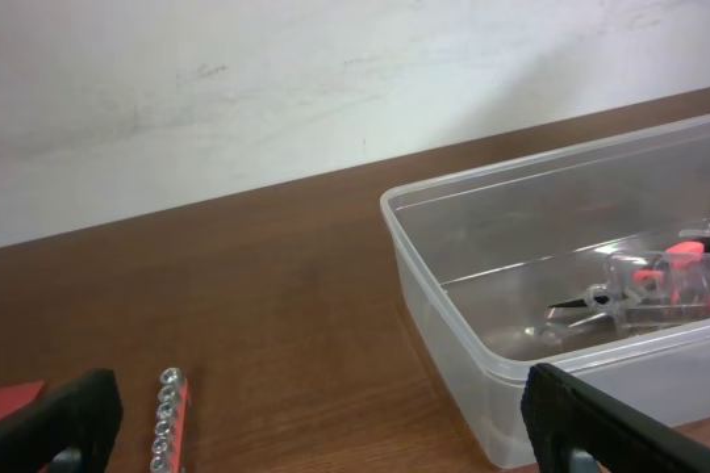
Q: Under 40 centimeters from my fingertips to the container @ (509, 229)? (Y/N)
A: Y.
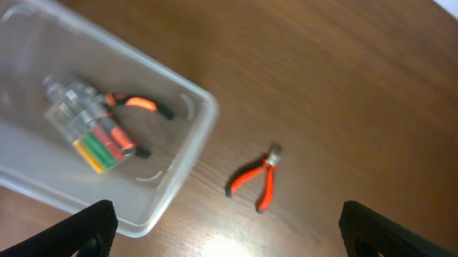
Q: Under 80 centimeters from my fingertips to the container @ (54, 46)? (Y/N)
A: Y.
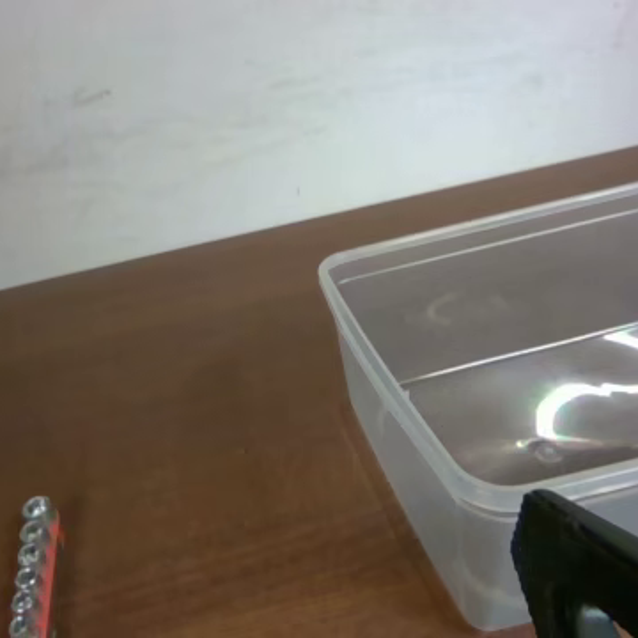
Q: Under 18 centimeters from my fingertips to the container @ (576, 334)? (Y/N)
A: N.
